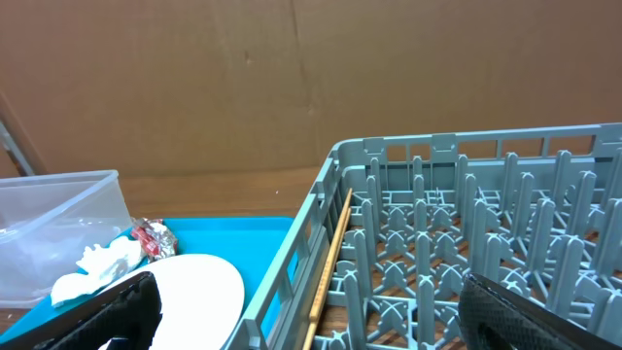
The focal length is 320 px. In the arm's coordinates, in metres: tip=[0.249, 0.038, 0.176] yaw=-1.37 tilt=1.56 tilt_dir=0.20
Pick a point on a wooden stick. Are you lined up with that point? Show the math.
Wooden stick: pixel (330, 258)
Going straight down, the gripper lands: below the image
Gap right in the image: about -0.001 m
Gap up in the image: about 0.196 m
Image right, in the arm's axes = (cos(yaw), sin(yaw)) = (cos(-1.37), sin(-1.37)) = (0.199, -0.980)
Image up, in the arm's axes = (-sin(yaw), cos(yaw)) = (0.980, 0.199)
Move = gap right * image right + gap up * image up = -0.001 * (0.199, -0.980) + 0.196 * (0.980, 0.199) = (0.192, 0.040) m
Target = tip + move = (0.249, 0.038) + (0.192, 0.040) = (0.441, 0.078) m
Distance to move = sqrt(0.192^2 + 0.040^2) = 0.196 m
Lined up (within 0.02 m)? 0.196 >= 0.02, so no
